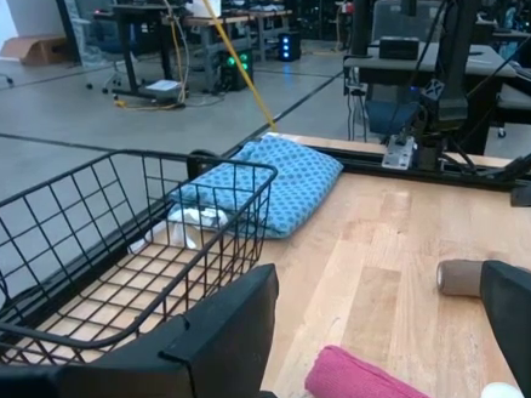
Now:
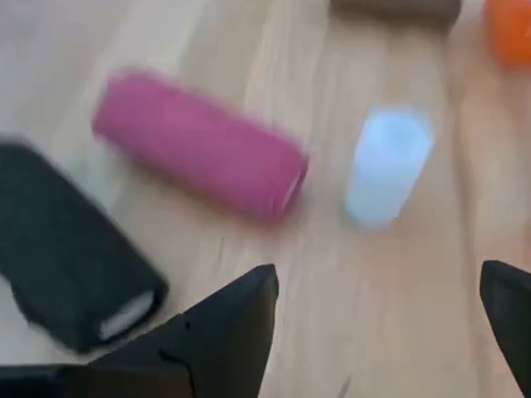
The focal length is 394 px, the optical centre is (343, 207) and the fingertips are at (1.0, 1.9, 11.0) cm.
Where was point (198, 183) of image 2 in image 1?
out of view
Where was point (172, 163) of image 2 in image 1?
out of view
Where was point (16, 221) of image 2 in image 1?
out of view
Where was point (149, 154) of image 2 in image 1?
out of view
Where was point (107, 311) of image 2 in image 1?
out of view
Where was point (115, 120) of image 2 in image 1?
[319, 384]
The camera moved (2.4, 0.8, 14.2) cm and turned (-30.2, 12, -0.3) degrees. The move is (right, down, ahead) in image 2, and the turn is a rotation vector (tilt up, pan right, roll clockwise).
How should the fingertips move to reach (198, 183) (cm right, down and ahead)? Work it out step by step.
Match in image 1: out of view, so can't triangulate
Estimated depth ≈ 19.8 cm
Right of the camera = (x - centre x) · depth / focal length = (198 - 343) · 19.8 / 394 = -7.3 cm
Down from the camera = (y - centre y) · depth / focal length = (183 - 207) · 19.8 / 394 = -1.2 cm
From the fingertips = (right, down, depth) - fingertips = (-7.3, -1.2, 19.8) - (1.0, 1.9, 11.0) = (-8.3, -3.1, 8.8) cm
Would closing now pinch that exact spot? no
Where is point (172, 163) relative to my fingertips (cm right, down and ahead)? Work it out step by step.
Match in image 1: out of view, so can't triangulate
Estimated depth ≈ 19.6 cm
Right of the camera = (x - centre x) · depth / focal length = (172 - 343) · 19.6 / 394 = -8.5 cm
Down from the camera = (y - centre y) · depth / focal length = (163 - 207) · 19.6 / 394 = -2.2 cm
From the fingertips = (right, down, depth) - fingertips = (-8.5, -2.2, 19.6) - (1.0, 1.9, 11.0) = (-9.5, -4.1, 8.6) cm
Would closing now pinch that exact spot? no
